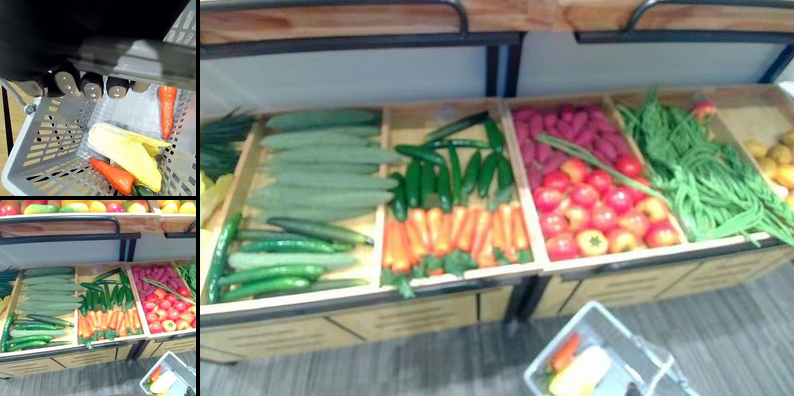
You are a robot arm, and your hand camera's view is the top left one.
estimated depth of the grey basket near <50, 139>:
24.7 cm
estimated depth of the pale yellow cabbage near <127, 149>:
26.7 cm
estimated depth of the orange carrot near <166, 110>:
28.9 cm
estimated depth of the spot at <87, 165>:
28.6 cm
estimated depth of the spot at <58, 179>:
21.0 cm
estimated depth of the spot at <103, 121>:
32.4 cm
